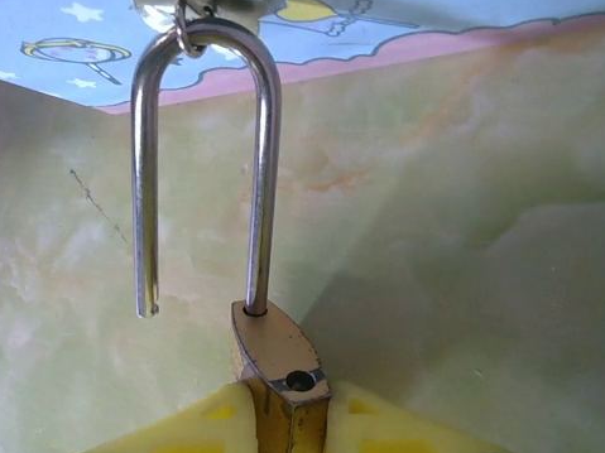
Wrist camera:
which of the silver shackle at (x=268, y=167) and point (x=326, y=67) does the camera see from farther away
Format: JSON
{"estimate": "point (x=326, y=67)"}
How far is the small brass padlock at (x=278, y=361) from the silver shackle at (x=268, y=167)? Report lengths in cm. Format: JSON
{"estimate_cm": 3}
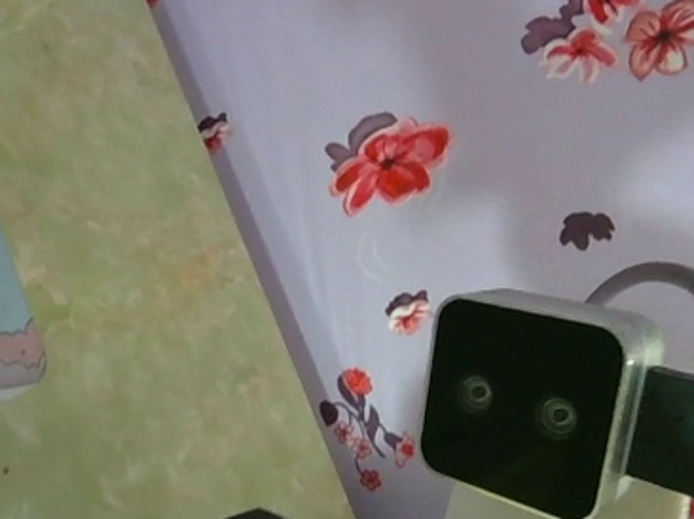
How far is point (x=550, y=247) from point (x=577, y=120)? Report lengths in cm. Format: JSON
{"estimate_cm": 11}
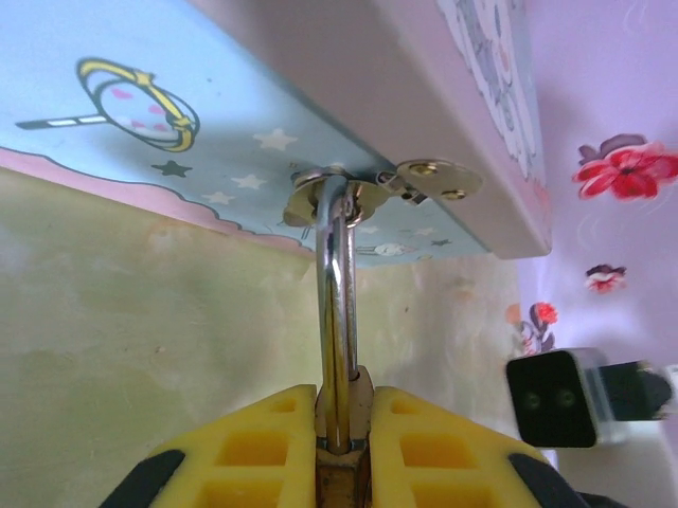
How far is the small brass hasp at (x=424, y=180) from point (x=518, y=386)? Report lengths in cm. Format: JSON
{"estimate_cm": 17}
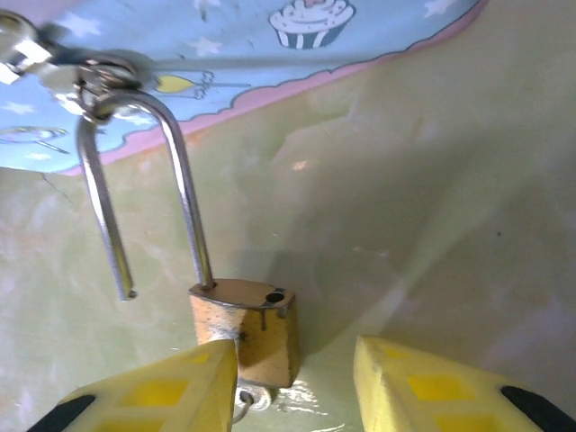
How far is point (x=340, y=274) from point (x=132, y=178)? Report lengths in cm. Format: JSON
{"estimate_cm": 9}
